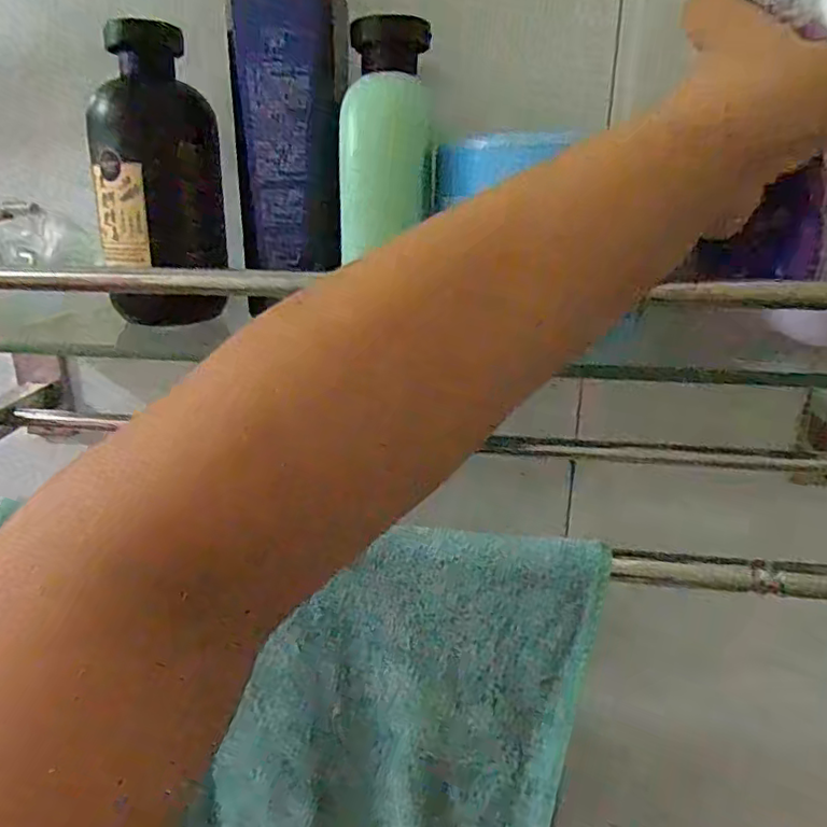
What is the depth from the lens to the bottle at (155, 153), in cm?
32.6
